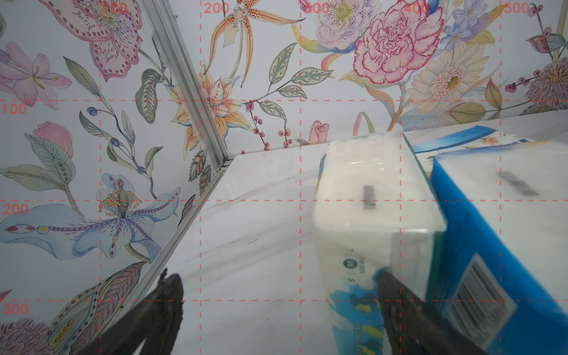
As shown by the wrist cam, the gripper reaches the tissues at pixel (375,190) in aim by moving up.
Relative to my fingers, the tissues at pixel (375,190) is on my right.
